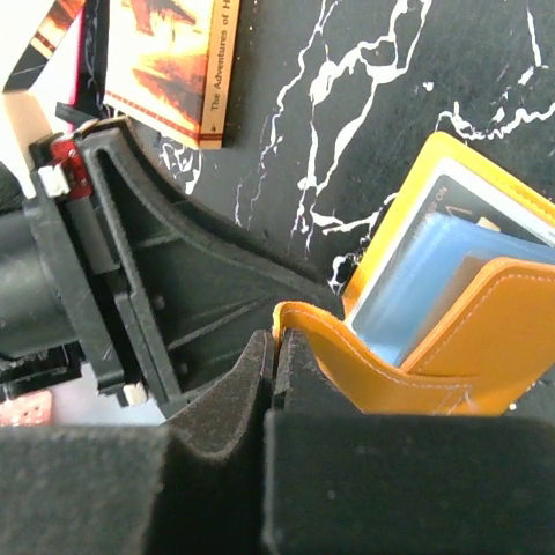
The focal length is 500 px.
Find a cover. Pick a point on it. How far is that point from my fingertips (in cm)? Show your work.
Where the fingertips would meet: at (279, 342), depth ≈ 14.9 cm
Cover: at (532, 325), depth ≈ 15.5 cm
Ahead = object depth - fingertip depth = 15.5 - 14.9 = 0.6 cm
Right of the fingertips ≈ 7.8 cm
Down from the fingertips ≈ -0.4 cm
Straight-line distance = sqrt(ahead^2 + right^2 + down^2) = sqrt(0.6^2 + 7.8^2 + (-0.4)^2) = 7.8 cm
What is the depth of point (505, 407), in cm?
18.5
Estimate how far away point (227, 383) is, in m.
0.102
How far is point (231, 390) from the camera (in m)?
0.097
